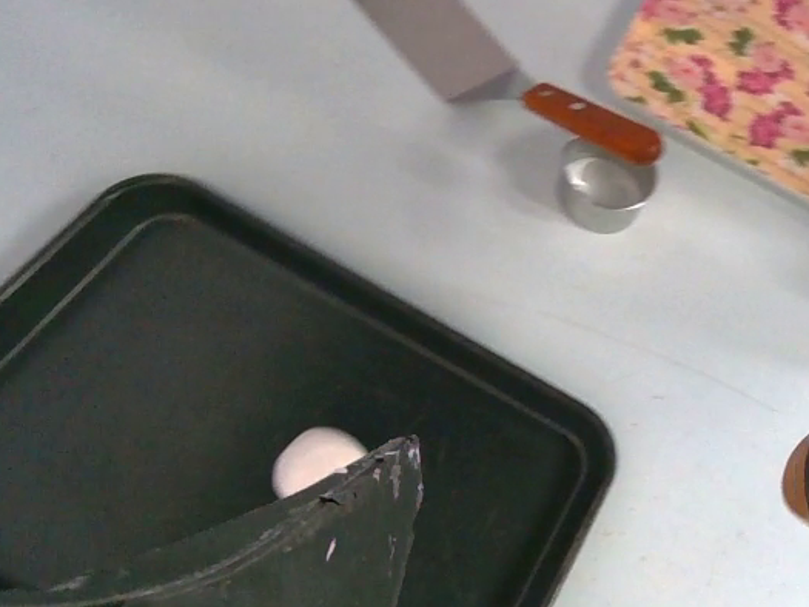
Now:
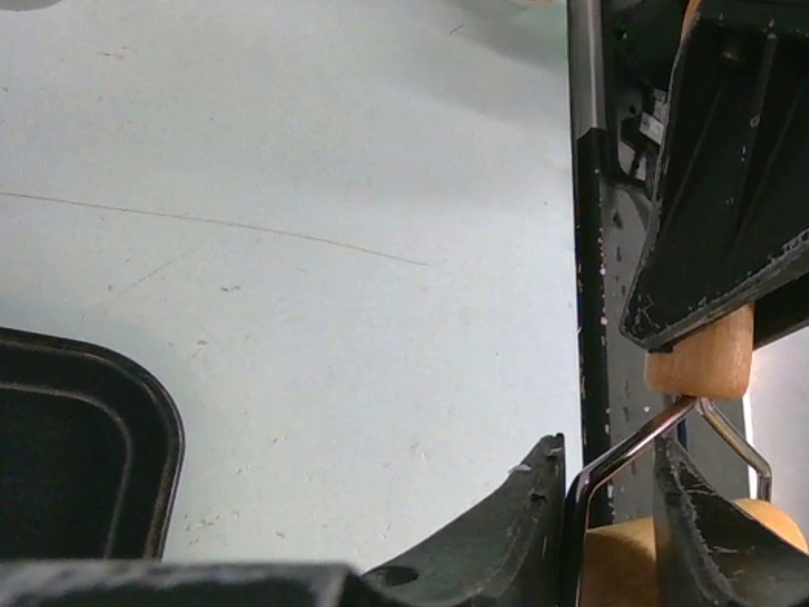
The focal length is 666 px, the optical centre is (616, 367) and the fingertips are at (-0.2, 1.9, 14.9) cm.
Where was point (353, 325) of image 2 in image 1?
[721, 439]
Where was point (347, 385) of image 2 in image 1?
[707, 477]
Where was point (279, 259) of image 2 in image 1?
[689, 386]
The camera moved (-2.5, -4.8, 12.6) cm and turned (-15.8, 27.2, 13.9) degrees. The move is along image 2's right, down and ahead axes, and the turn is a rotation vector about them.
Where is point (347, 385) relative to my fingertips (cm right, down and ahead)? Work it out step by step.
Match in image 1: (707, 477)
Lens distortion: small
Corrected for the turn = (707, 477) rotated by (15.8, -27.2, -13.9) degrees = (385, 305)
Shift in y = 305 - 385 = -80 px
Pixels from centre = 305 - 367 = -62 px
Depth = (focal length * move down - pixels from centre * move ahead) / shift = (666 * (-4.8) - (-62) * 12.6) / (-80) = (-3196.8 - (-781.2)) / (-80) = -2415.6 / (-80) = 30.2 cm
Right of the camera = (x - centre x) * depth / focal length = (347 - 616) * 30.2 / 666 = -12.2 cm
Down from the camera = (y - centre y) * depth / focal length = (385 - 367) * 30.2 / 666 = 0.8 cm
From the fingertips = (right, down, depth) - fingertips = (-12.2, 0.8, 30.2) - (-0.2, 1.9, 14.9) = (-12.0, -1.1, 15.3) cm
Would closing now pinch that exact spot? no
